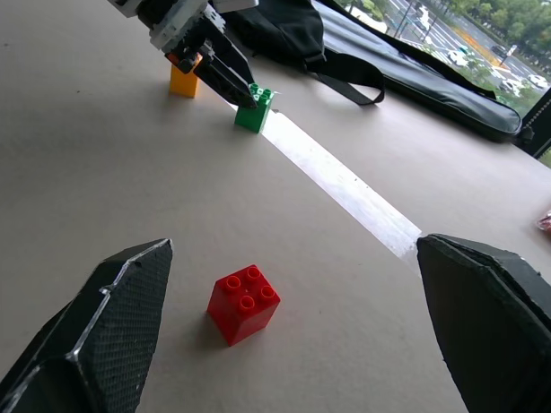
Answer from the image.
Which one is deeper in the image, the yellow cube at 182,81 or the surface at 446,252? Write "absent" for anything that's not in the picture. the yellow cube at 182,81
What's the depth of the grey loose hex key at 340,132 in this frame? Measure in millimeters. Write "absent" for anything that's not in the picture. absent
Tell me how far into the scene the surface at 139,370 sits, measured from the camera. Measure in millimeters. 77 millimeters
